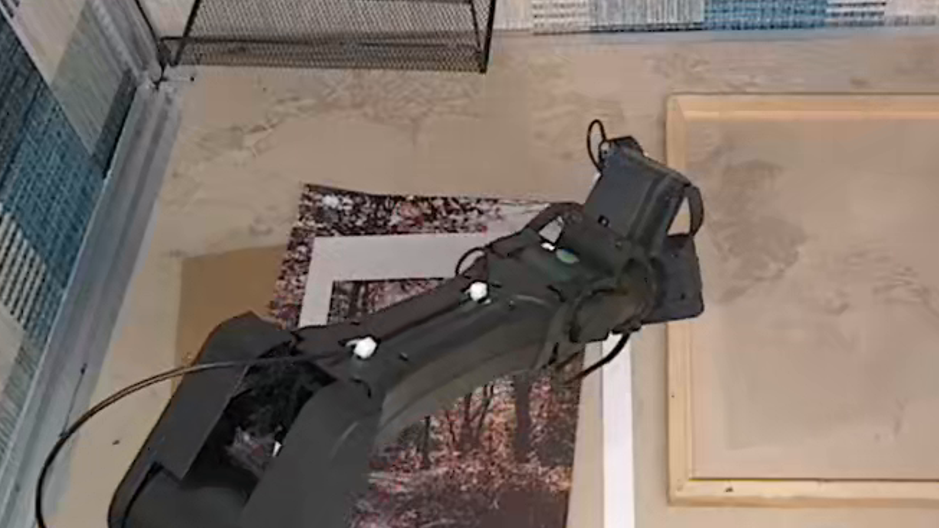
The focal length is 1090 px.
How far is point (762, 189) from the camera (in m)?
1.106
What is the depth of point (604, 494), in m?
0.899
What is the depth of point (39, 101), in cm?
105.2
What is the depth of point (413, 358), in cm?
54.9
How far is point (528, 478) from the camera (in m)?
0.908
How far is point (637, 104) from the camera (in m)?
1.175
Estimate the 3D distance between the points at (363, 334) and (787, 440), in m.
0.490
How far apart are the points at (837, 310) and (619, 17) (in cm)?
43.8
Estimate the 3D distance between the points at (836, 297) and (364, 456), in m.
0.611
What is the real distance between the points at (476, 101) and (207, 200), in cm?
29.0
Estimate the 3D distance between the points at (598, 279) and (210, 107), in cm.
67.5
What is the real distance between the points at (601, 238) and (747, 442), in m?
0.303
